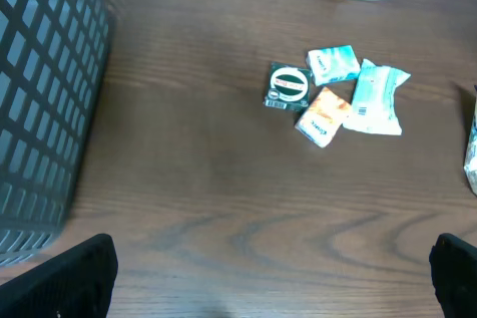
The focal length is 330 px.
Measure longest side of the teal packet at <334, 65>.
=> 75 mm
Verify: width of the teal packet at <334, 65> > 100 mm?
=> No
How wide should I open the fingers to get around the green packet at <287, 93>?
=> 59 mm
